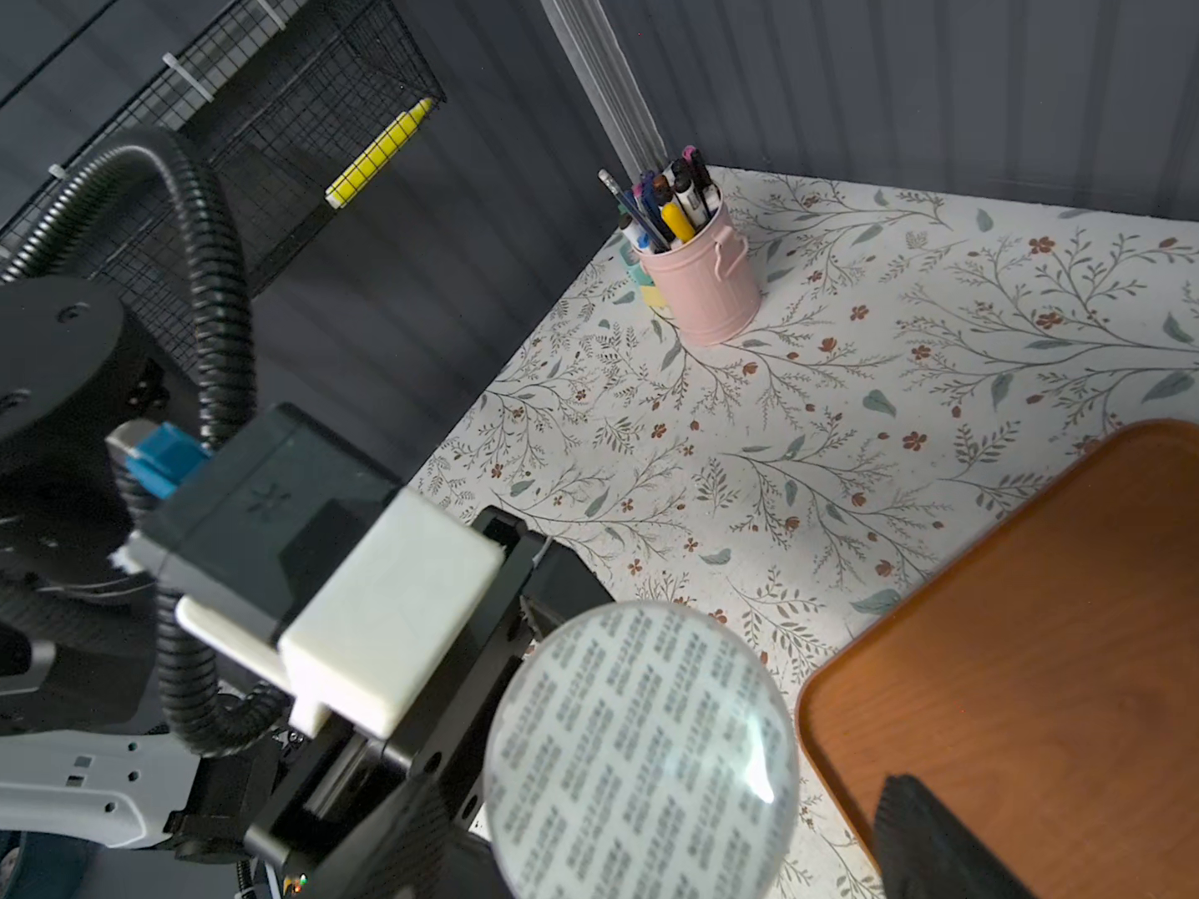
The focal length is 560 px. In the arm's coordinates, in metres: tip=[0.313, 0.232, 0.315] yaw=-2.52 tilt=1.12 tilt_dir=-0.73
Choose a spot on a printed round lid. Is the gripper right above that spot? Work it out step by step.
Printed round lid: pixel (640, 782)
Spot straight below the gripper: (670, 810)
Offset right in the image ≈ -0.004 m
Offset up in the image ≈ 0.004 m
Image right, in the arm's axes = (cos(yaw), sin(yaw)) = (cos(-2.52), sin(-2.52)) = (-0.813, -0.582)
Image up, in the arm's axes = (-sin(yaw), cos(yaw)) = (0.582, -0.813)
Move = offset right × image right + offset up × image up = -0.004 × (-0.813, -0.582) + 0.004 × (0.582, -0.813) = (0.006, -0.001) m
Goal = tip + move = (0.313, 0.232) + (0.006, -0.001) = (0.319, 0.231) m
Distance to move = √(0.006² + (-0.001)²) = 0.006 m
Lined up (within 0.02 m)? 0.006 < 0.02, so yes
